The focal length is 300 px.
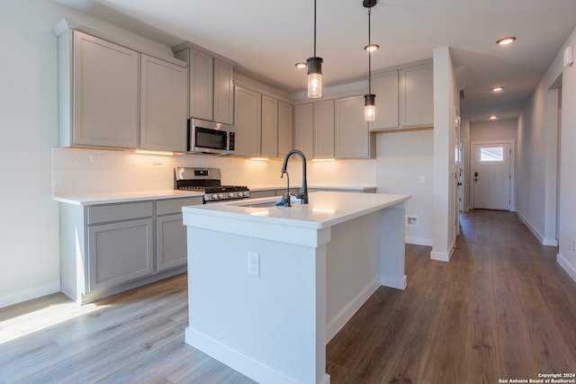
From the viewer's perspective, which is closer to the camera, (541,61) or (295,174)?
(541,61)

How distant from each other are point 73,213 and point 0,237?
1.87ft

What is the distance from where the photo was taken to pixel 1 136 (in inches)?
97.3

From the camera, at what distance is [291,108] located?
545cm

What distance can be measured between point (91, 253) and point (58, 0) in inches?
89.9

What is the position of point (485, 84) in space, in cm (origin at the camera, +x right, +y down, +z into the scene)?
(333, -180, 509)

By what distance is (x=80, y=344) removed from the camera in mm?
1941

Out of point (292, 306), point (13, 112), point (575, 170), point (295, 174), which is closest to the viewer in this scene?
point (292, 306)

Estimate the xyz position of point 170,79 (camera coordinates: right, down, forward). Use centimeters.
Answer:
(-131, -125, 336)

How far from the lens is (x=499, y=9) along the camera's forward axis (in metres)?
2.76

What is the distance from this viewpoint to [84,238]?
2.47 metres

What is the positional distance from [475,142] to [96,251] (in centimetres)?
972

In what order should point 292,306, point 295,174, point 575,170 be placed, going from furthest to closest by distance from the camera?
point 295,174
point 575,170
point 292,306

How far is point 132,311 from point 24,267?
111cm

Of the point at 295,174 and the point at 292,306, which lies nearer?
the point at 292,306

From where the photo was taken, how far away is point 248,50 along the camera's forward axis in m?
3.74

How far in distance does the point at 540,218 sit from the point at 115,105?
6.27 meters

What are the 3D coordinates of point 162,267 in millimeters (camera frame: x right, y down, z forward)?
(-1258, 758, 3025)

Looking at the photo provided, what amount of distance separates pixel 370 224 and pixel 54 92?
123 inches

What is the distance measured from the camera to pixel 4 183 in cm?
249

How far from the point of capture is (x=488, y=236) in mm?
5242

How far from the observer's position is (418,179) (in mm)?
4617

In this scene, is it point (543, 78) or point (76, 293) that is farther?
point (543, 78)
